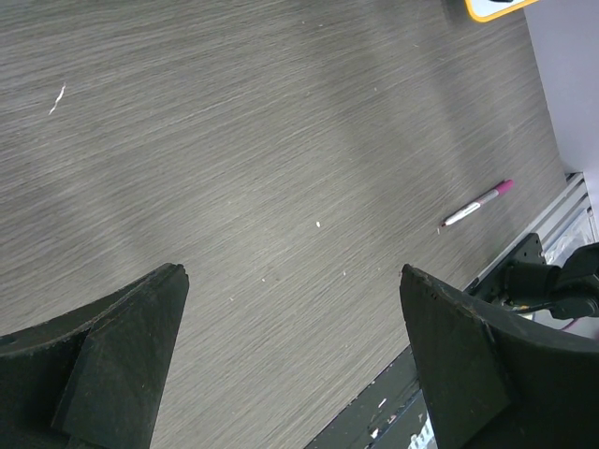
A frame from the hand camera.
Input: Compare the spot at x=120, y=370 with the spot at x=81, y=211: which one is closer to the camera?
Options: the spot at x=120, y=370 | the spot at x=81, y=211
Output: the spot at x=120, y=370
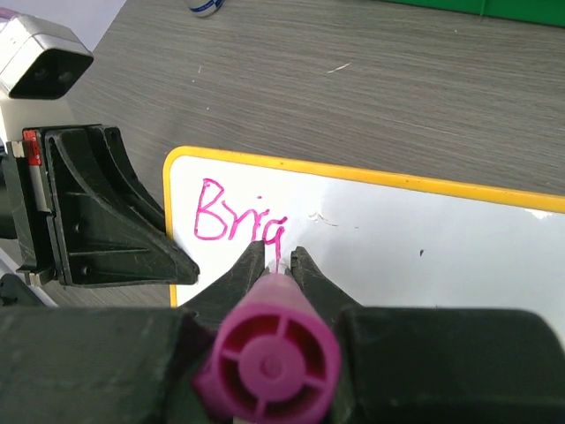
Input: Compare the spot at x=53, y=193 with the spot at x=318, y=64: which one is closer to the camera?
Options: the spot at x=53, y=193 | the spot at x=318, y=64
Output: the spot at x=53, y=193
